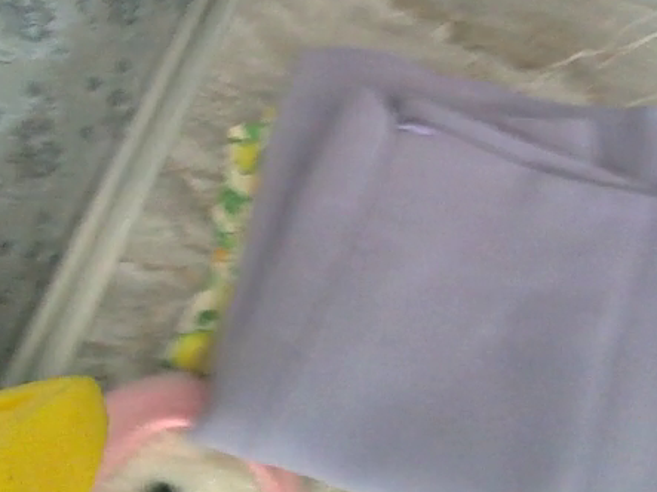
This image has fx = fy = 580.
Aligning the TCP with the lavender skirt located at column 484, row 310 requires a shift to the right.
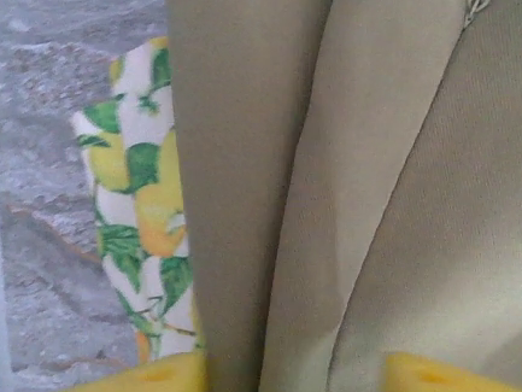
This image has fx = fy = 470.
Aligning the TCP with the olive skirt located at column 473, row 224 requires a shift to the right.
